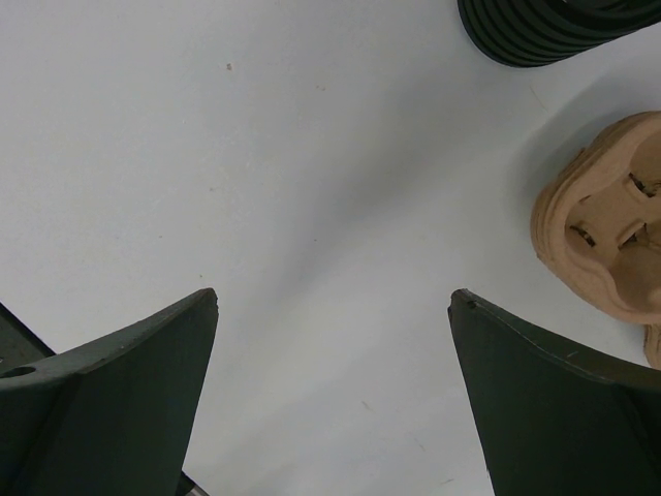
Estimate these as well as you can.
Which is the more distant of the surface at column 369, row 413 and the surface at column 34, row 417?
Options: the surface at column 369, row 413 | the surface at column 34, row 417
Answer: the surface at column 369, row 413
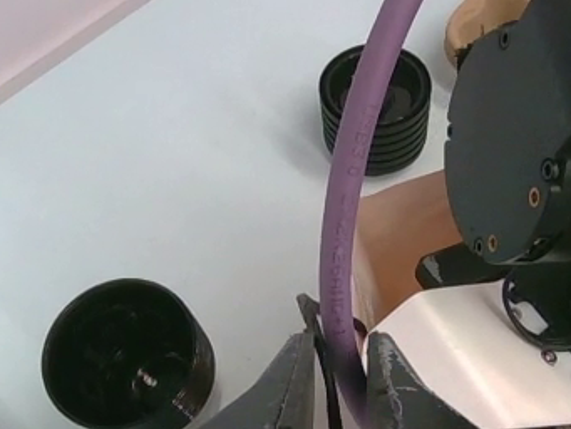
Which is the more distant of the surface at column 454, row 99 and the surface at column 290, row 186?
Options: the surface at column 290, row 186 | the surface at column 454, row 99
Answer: the surface at column 290, row 186
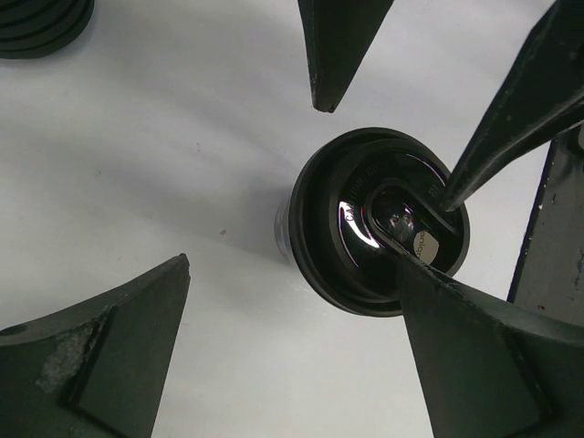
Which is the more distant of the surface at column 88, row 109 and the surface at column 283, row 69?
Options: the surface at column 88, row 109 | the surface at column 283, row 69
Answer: the surface at column 283, row 69
